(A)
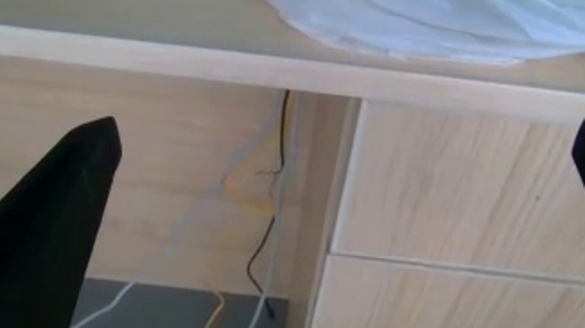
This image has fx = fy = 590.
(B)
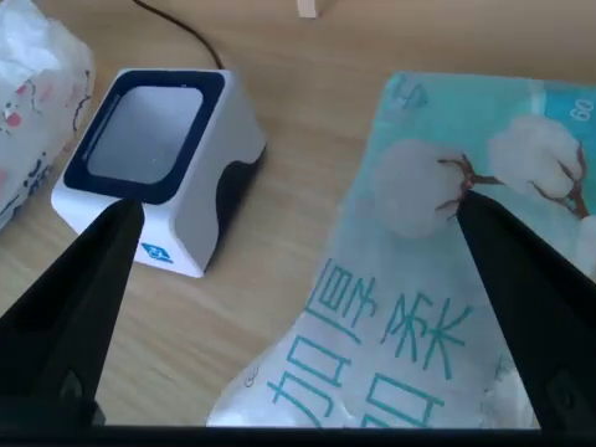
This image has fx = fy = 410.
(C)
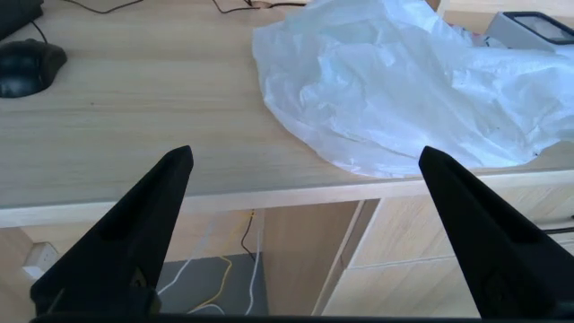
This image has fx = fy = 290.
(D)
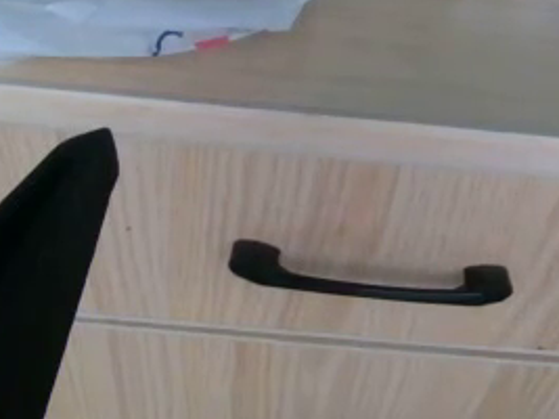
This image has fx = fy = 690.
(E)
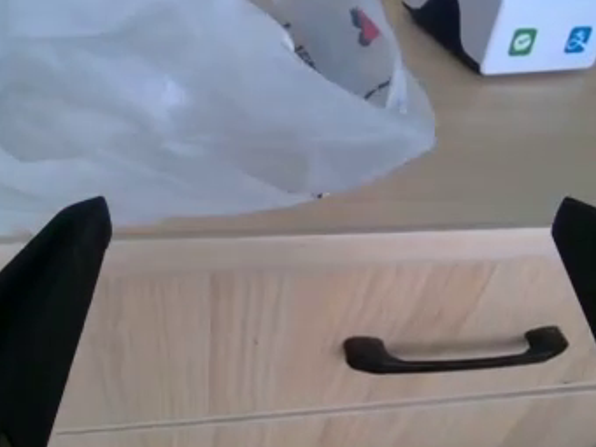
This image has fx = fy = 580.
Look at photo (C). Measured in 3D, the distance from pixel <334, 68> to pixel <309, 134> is 55 millimeters.
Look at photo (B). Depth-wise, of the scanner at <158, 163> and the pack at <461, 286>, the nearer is the pack.
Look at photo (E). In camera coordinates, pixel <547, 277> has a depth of 277 millimeters.
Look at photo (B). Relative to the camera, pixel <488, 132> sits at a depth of 172 millimeters.
